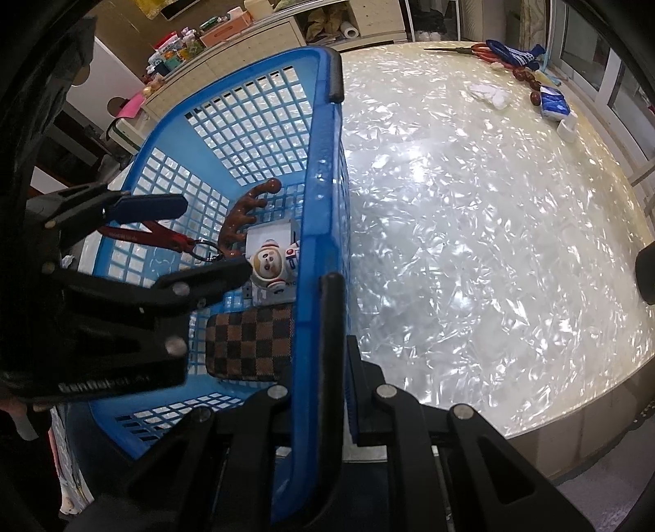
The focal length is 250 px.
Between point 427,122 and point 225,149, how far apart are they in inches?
9.30

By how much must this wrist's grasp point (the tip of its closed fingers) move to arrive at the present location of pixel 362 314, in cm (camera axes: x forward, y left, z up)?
(8.2, -2.7, 0.7)

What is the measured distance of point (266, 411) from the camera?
0.07m

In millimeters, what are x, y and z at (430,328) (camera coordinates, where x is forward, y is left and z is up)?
(192, -83, -40)

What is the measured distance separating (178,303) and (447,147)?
0.941ft

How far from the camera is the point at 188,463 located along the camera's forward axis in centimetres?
4.3

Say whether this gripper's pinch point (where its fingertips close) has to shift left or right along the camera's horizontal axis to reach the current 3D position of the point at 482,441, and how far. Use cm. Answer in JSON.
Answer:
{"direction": "right", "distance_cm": 4.1}

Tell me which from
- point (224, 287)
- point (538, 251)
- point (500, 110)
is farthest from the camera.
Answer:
point (500, 110)

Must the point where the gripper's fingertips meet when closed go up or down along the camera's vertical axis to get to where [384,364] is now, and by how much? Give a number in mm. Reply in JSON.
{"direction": "down", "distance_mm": 33}

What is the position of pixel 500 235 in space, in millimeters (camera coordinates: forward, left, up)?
(192, -159, 42)

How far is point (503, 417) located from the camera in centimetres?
15.1

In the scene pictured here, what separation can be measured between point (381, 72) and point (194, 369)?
482mm

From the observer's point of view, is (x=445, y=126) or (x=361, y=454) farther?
(x=445, y=126)

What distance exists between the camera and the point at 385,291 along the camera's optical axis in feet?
0.69

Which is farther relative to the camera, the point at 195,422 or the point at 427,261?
the point at 427,261

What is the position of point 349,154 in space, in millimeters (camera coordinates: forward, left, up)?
(262, -23, 145)

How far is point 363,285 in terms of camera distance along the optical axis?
21.8cm

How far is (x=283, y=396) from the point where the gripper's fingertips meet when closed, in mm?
59

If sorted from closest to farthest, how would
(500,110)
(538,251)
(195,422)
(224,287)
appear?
1. (195,422)
2. (224,287)
3. (538,251)
4. (500,110)

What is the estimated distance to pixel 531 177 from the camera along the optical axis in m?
0.19

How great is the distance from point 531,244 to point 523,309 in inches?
2.54

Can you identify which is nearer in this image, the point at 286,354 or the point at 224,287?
the point at 224,287

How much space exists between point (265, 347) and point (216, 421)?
5.56 inches

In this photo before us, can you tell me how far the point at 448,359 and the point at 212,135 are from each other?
29.6 centimetres

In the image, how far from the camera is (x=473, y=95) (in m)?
0.24

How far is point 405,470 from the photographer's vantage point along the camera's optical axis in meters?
0.04

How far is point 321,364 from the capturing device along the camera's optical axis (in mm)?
64
